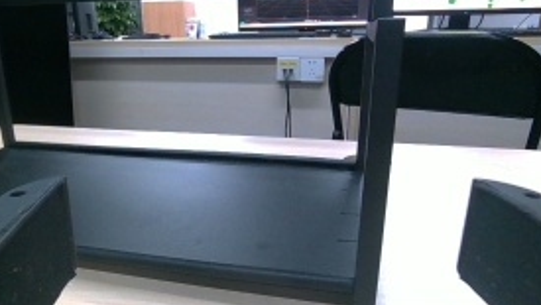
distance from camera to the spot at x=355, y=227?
Around 0.34 meters.
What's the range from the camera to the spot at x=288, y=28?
Around 2.09 meters.
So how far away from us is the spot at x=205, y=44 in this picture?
Around 1.83 meters.
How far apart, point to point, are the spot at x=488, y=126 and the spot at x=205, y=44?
Around 1.18 meters.
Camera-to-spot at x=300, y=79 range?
Around 1.79 meters.
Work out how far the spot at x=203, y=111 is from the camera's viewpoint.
Around 1.91 meters.
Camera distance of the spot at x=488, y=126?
Around 1.75 meters.
